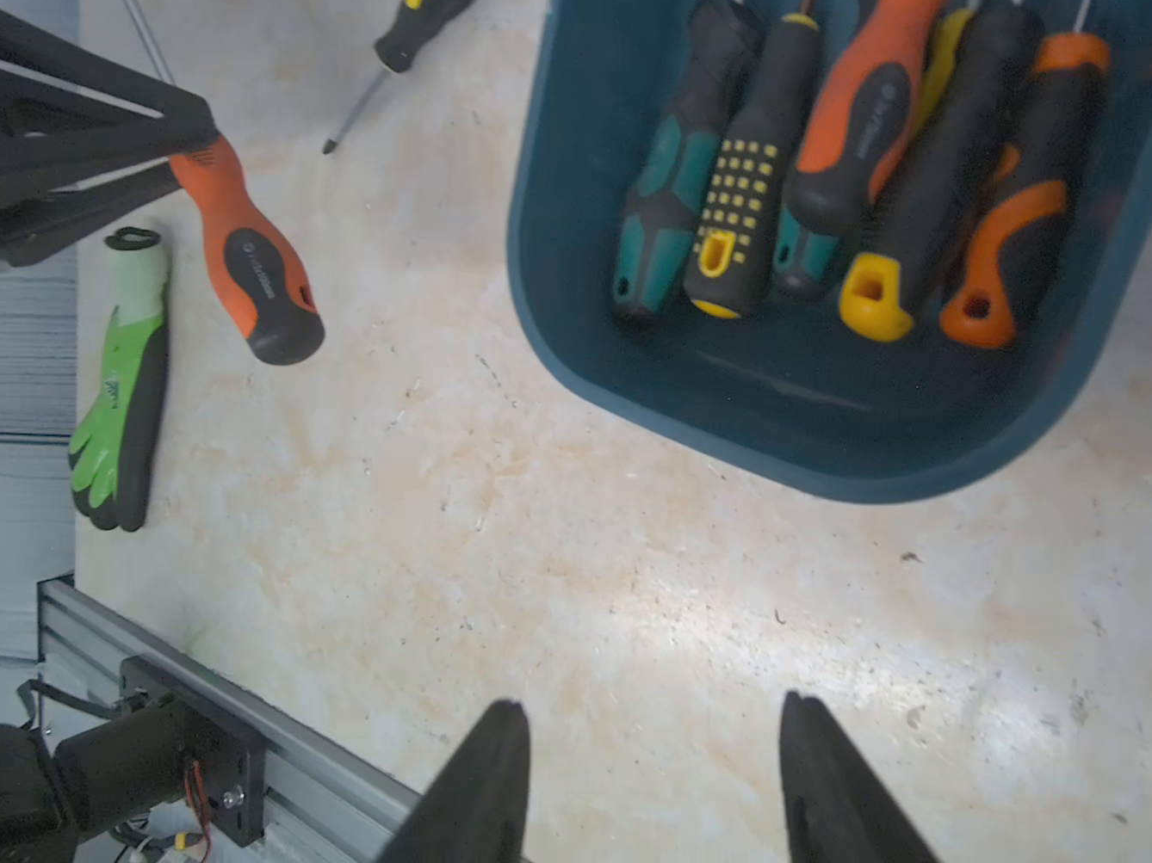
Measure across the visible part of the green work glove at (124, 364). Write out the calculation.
Actual size ≈ 23.5 cm
Endpoints: (100, 528), (145, 230)
Size in the image = sqrt((145 - 100)^2 + (528 - 230)^2) = 301 px
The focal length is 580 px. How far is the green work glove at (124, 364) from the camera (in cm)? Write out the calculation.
Distance from the camera = focal length * actual size / size in the image = 580 * 23.5 / 301 = 45.3 cm
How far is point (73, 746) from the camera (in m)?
0.37
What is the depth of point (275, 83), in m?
0.37
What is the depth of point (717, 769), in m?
0.23
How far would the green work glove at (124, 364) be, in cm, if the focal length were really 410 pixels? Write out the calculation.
Distance from the camera = focal length * actual size / size in the image = 410 * 23.5 / 301 = 32.0 cm
